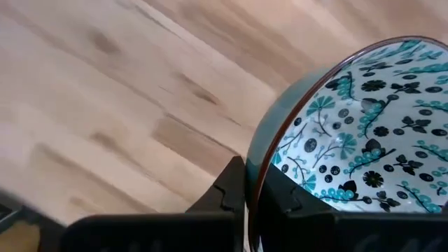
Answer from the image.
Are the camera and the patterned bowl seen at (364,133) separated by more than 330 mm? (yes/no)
no
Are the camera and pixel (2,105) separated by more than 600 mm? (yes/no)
no
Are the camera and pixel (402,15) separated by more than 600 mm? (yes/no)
no
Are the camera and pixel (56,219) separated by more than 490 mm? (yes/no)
no
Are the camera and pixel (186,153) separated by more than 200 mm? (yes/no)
yes
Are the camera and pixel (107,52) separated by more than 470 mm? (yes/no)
no
